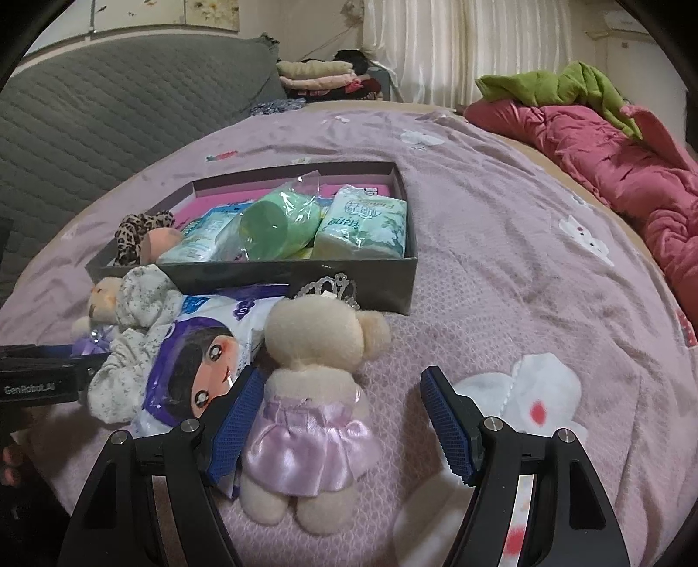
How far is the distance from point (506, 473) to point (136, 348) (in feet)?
0.613

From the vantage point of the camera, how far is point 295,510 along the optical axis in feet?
0.270

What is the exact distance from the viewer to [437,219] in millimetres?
237

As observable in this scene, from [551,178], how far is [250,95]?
139.7 centimetres

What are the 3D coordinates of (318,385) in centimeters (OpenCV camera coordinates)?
(-1.0, 3.3, 10.0)

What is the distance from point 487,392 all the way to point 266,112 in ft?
4.792

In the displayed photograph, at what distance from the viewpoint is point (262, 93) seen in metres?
1.150

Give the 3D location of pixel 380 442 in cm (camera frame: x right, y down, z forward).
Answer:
(1.5, 6.2, 10.4)

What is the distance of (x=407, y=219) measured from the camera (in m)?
0.177

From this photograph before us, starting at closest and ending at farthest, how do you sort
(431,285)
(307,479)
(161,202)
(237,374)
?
(307,479) → (237,374) → (431,285) → (161,202)

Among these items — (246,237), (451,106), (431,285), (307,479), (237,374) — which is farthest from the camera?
(451,106)

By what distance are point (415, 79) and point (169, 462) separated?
2911 millimetres

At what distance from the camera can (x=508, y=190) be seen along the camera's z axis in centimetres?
29.3

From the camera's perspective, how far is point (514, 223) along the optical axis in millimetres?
230

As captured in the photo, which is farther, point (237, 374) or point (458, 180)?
point (458, 180)

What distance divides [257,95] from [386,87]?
1494 millimetres

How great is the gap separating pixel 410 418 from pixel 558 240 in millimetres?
250

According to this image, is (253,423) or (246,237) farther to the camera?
(246,237)

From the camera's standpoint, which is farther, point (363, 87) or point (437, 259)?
point (363, 87)

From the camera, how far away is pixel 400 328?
5.67 inches

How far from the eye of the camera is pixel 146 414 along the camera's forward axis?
0.099m

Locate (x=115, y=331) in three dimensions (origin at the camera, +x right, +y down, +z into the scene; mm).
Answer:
(-147, 21, 126)

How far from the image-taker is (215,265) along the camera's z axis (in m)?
0.147
